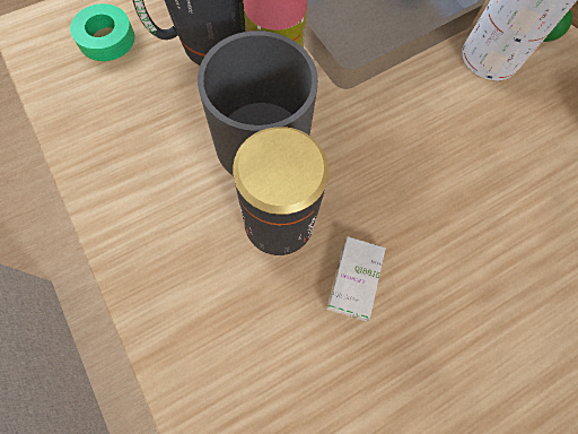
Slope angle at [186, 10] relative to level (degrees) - 88°
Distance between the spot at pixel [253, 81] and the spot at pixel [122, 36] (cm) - 16 cm
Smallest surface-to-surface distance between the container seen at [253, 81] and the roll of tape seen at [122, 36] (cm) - 14 cm
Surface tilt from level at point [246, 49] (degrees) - 90°
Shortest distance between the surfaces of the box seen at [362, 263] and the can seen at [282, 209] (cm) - 3 cm
